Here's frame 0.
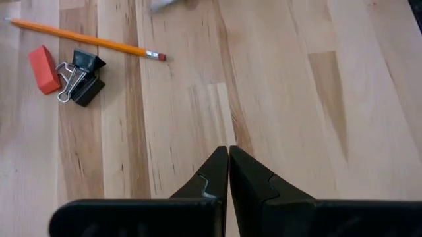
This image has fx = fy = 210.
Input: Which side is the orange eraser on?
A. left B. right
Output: A
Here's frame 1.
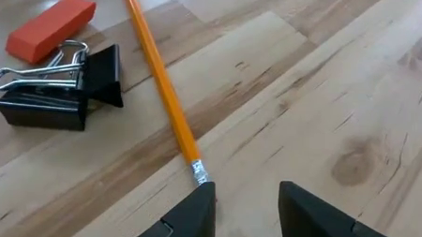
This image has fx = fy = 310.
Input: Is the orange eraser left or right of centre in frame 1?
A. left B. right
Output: A
